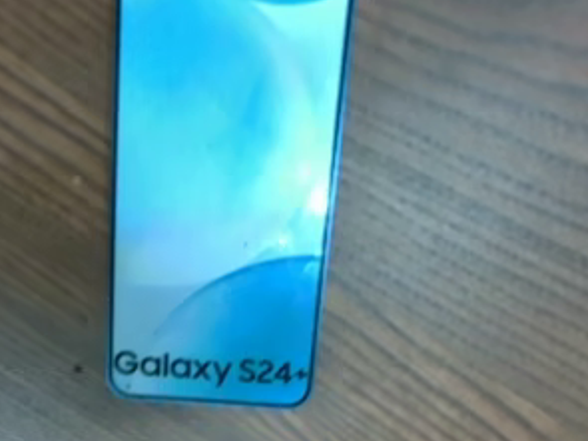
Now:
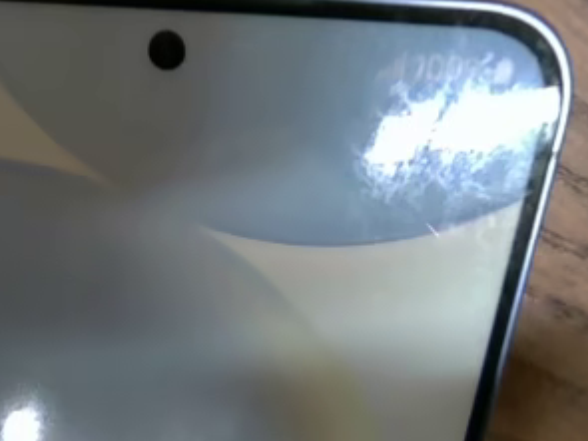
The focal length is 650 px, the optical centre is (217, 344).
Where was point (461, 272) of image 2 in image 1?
[340, 24]
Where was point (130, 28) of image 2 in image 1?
out of view
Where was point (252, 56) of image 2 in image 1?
out of view
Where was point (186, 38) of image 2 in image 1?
out of view
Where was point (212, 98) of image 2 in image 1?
out of view
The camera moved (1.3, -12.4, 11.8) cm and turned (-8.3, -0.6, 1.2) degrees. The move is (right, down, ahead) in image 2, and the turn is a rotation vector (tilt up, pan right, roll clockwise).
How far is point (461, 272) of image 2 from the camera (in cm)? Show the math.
In image 1: (340, 24)
Lens distortion: small
Without the rotation = (340, 24) rotated by (8.3, 0.6, -1.2) degrees = (350, -107)
Disparity in y = -107 - 272 = -379 px
Pixels from centre = -107 - 344 = -451 px
Depth = (focal length * move down - pixels from centre * move ahead) / disparity = (650 * (-12.4) - (-451) * 11.8) / (-379) = (-8060 - (-5321.8)) / (-379) = -2738.2 / (-379) = 7.2 cm
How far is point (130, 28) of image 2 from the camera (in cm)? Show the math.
In image 1: out of view, so can't triangulate
Depth ~ 6.2 cm
